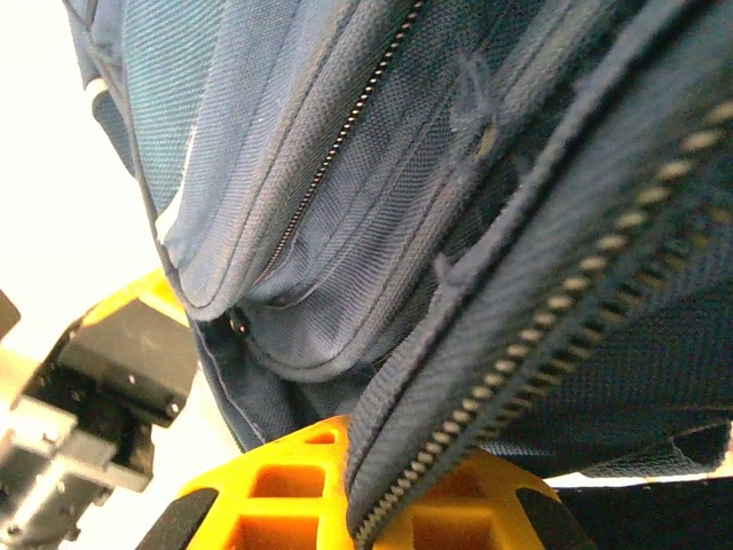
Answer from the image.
Give me the depth of pixel (68,463). In centimetres, please. Tell me briefly.
Answer:
The camera is separated from pixel (68,463) by 18.7 cm.
Give me the direct distance from pixel (111,308) to pixel (50,517). In centimetres, please. Tell me briefly.
Answer:
The distance separating pixel (111,308) and pixel (50,517) is roughly 10.5 cm.
which one is more distant pixel (326,517) or pixel (119,361)
Tell me briefly.
Answer:
Looking at pixel (326,517) and pixel (119,361), the one further back is pixel (119,361).
Farther one, pixel (111,308) or pixel (48,284)? Tell me briefly.
Answer:
Comparing pixel (111,308) with pixel (48,284), the object at greater depth is pixel (48,284).
Give me the depth of pixel (72,378). In centimetres, please. Tell me briefly.
Answer:
The range from the camera to pixel (72,378) is 20.2 cm.
Give me the range from the camera to pixel (50,517). In centimetres, please. Tell me briefly.
Answer:
Pixel (50,517) has a depth from the camera of 21.3 cm.
